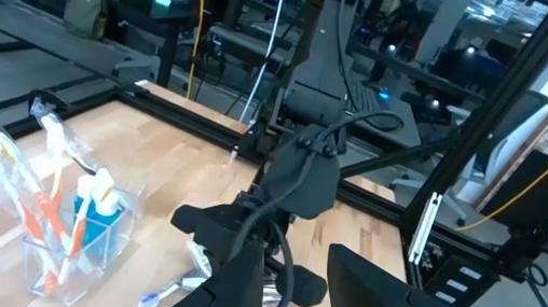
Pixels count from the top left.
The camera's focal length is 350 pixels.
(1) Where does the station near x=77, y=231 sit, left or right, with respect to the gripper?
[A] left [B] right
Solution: A
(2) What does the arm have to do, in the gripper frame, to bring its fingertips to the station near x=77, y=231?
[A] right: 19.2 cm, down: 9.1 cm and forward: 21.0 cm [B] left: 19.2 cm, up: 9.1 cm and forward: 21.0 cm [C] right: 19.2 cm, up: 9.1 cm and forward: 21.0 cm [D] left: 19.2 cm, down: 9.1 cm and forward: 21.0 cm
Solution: D
